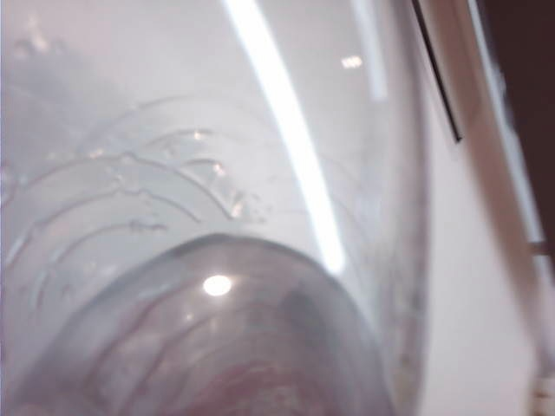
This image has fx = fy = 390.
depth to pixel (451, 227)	17.2 in
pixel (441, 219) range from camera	16.6 in
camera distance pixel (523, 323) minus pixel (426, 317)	9.2 in
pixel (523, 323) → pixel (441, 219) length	13.7 in
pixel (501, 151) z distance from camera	21.6 in
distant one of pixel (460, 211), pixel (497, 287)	Pixel (497, 287)
